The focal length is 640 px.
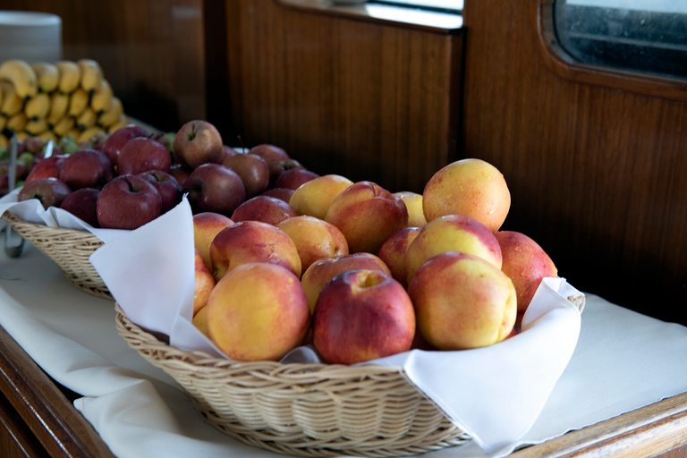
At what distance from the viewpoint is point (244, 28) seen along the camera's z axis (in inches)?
62.1

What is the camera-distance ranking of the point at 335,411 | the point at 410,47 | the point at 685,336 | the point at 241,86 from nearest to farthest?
the point at 335,411, the point at 685,336, the point at 410,47, the point at 241,86

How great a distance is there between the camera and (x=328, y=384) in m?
0.49

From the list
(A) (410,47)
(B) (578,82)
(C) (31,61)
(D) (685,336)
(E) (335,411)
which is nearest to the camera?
(E) (335,411)

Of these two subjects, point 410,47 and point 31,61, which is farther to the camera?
point 31,61

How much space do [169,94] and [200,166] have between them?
3.38ft

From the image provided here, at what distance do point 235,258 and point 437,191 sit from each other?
0.23m

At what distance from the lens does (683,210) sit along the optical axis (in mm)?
838

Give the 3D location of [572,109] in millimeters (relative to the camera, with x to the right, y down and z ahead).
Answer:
(340, -177, 948)

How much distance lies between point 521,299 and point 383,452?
0.21 metres

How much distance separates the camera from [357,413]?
1.68ft

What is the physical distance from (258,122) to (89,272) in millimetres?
817

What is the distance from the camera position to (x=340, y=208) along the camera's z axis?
756 millimetres

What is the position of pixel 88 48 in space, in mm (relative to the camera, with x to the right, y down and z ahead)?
(-962, -679, 2406)

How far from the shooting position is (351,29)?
4.21ft

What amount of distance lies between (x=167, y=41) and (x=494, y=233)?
1.43m

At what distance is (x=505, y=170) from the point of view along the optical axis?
1.07 metres

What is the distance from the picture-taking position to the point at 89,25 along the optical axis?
7.72ft

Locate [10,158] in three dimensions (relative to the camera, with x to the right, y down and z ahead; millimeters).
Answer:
(-697, -147, 1336)

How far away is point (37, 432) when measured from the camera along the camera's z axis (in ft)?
2.16

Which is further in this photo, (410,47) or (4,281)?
(410,47)

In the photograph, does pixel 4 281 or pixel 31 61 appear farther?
pixel 31 61

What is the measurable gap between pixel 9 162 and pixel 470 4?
97cm
